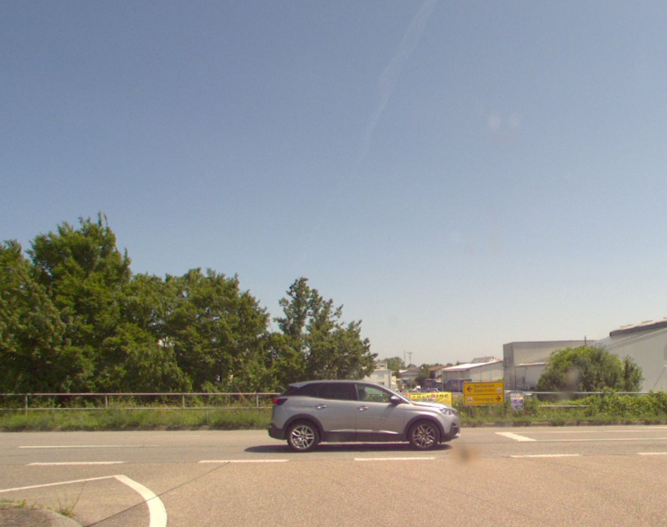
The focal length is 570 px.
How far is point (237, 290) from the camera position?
29.1 m

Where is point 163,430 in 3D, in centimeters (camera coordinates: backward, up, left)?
(-2150, -600, 594)

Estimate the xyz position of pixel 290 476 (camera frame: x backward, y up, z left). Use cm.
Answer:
(-905, -336, 68)

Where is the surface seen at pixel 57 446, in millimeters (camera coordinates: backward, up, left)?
(-15094, -4513, 6596)

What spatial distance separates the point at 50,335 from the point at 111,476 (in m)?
18.4

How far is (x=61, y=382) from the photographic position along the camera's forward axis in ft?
87.4

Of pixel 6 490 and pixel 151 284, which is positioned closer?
pixel 6 490

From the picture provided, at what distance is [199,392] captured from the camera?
93.0 ft

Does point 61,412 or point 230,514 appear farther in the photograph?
point 61,412

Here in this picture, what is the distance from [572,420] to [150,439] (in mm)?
14834

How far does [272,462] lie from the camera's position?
1079 centimetres

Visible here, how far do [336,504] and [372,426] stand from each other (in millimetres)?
6027

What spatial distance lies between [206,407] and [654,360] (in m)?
48.7

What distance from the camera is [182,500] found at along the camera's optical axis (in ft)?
24.3

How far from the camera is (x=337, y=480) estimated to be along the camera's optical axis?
8.47m

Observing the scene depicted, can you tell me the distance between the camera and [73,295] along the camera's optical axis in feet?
91.0

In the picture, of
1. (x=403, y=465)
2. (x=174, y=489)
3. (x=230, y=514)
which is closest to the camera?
(x=230, y=514)

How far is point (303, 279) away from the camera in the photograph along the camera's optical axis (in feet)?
92.8

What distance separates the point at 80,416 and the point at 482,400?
53.8ft

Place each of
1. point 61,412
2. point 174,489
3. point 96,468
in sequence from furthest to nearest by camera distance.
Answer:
1. point 61,412
2. point 96,468
3. point 174,489

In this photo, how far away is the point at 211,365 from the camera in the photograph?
27.5 meters

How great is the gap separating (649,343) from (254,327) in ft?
149

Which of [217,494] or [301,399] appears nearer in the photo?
[217,494]
